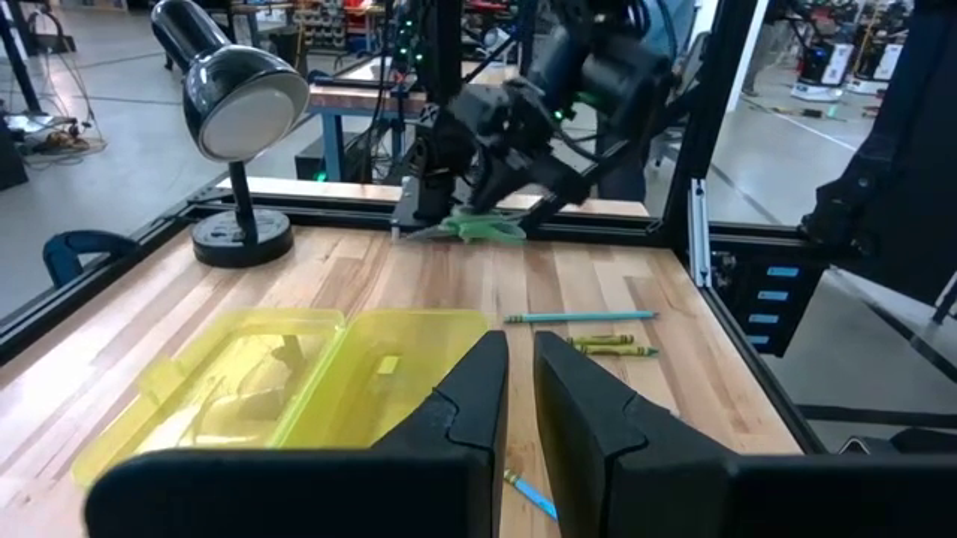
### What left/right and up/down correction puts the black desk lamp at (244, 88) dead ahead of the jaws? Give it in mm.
231 mm to the left, then 64 mm up

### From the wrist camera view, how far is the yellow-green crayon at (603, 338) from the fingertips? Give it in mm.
440 mm

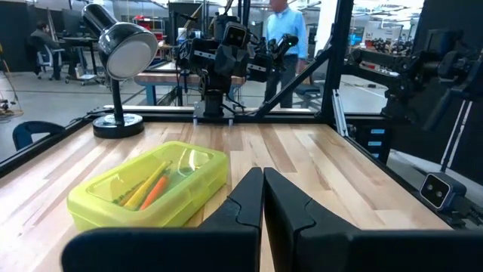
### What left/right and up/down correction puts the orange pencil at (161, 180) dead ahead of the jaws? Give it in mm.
151 mm to the left, then 157 mm down

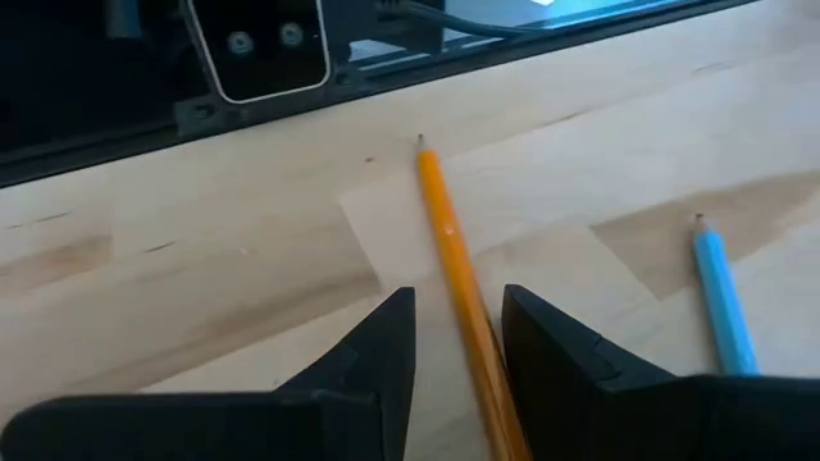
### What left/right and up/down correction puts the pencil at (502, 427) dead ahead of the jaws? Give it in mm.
9 mm to the right, then 17 mm down

